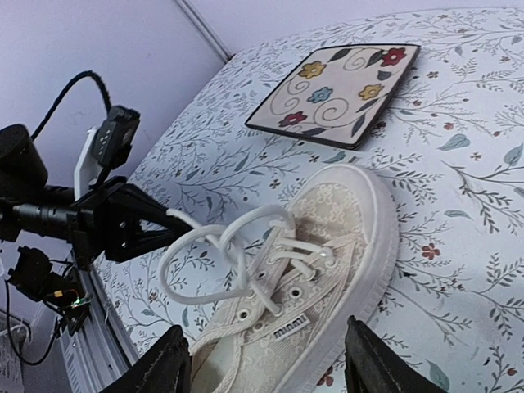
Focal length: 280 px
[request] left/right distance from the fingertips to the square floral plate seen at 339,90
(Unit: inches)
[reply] 4.1 right
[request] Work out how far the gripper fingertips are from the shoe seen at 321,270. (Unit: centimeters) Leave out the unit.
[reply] 9.1
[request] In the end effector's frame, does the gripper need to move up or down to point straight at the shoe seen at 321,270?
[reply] down
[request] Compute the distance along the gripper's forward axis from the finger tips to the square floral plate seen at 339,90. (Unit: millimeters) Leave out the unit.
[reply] 321
